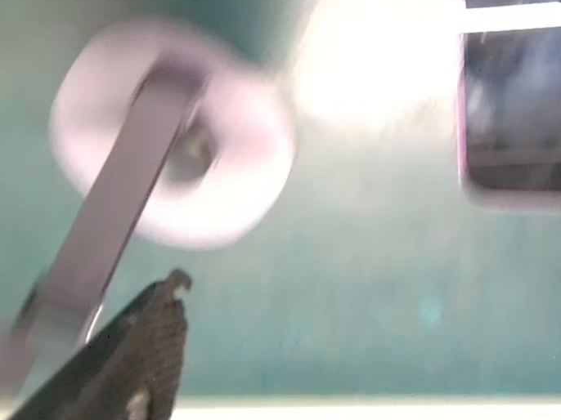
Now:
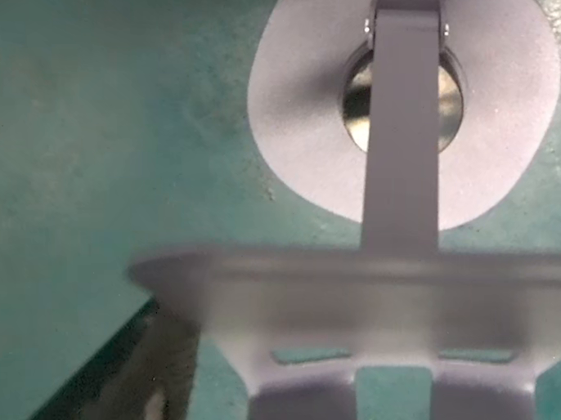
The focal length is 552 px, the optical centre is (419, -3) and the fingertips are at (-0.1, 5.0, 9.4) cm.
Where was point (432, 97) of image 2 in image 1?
[150, 167]
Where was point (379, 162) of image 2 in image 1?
[92, 199]
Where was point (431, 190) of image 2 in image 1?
[131, 229]
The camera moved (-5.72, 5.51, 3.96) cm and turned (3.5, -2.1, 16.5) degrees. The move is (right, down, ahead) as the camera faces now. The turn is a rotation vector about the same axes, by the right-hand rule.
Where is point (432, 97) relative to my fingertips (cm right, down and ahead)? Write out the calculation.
Match in image 1: (150, 167)
Lens distortion: small
With the camera's turn undone = (150, 167) rotated by (-3.5, 2.1, -16.5) degrees = (232, 269)
Disparity in x = 232 - 432 = -200 px
Pixels from centre = 232 - 419 = -187 px
Depth = (focal length · move right - pixels from centre · move ahead) / disparity = (552 · (-5.72) - (-187) · 3.96) / (-200) = (-3157.44 - (-740.52)) / (-200) = -2416.92 / (-200) = 12.1 cm
Right of the camera = (x - centre x) · depth / focal length = (432 - 419) · 12.1 / 552 = 0.3 cm
Down from the camera = (y - centre y) · depth / focal length = (97 - (-3)) · 12.1 / 552 = 2.2 cm
From the fingertips = (right, down, depth) - fingertips = (0.3, 2.2, 12.1) - (-0.1, 5.0, 9.4) = (0.4, -2.8, 2.7) cm
Would the fingertips close on that exact spot? no
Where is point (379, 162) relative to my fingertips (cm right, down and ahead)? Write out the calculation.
Match in image 1: (92, 199)
Lens distortion: small
With the camera's turn undone = (92, 199) rotated by (-3.5, 2.1, -16.5) degrees = (185, 317)
Disparity in x = 185 - 379 = -194 px
Pixels from centre = 185 - 419 = -234 px
Depth = (focal length · move right - pixels from centre · move ahead) / disparity = (552 · (-5.72) - (-234) · 3.96) / (-194) = (-3157.44 - (-926.64)) / (-194) = -2230.8 / (-194) = 11.5 cm
Right of the camera ≈ -0.9 cm
Down from the camera ≈ 3.2 cm
From the fingertips = (right, down, depth) - fingertips = (-0.9, 3.2, 11.5) - (-0.1, 5.0, 9.4) = (-0.8, -1.8, 2.1) cm
Would the fingertips close on that exact spot? no
